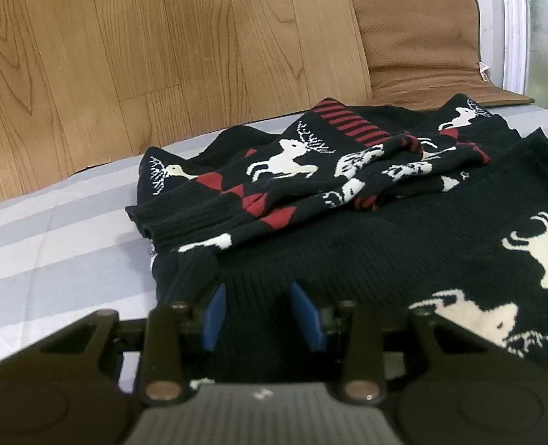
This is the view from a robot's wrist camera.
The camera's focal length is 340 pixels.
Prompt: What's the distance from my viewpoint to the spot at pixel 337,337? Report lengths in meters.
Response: 0.092 m

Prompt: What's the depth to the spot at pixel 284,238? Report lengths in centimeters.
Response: 19.9 cm

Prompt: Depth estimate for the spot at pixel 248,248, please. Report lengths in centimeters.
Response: 19.4 cm

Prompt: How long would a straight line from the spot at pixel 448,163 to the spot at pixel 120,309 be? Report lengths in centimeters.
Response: 24.5 cm

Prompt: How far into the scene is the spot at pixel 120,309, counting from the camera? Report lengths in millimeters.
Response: 183 mm

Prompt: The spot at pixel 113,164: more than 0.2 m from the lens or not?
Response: yep

